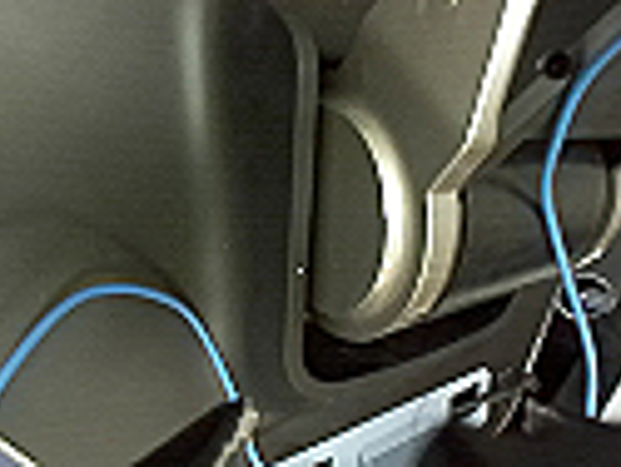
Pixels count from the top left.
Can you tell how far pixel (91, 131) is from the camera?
0.18 metres.
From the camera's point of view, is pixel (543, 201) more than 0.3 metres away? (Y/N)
N.
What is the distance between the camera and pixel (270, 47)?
0.19 metres.
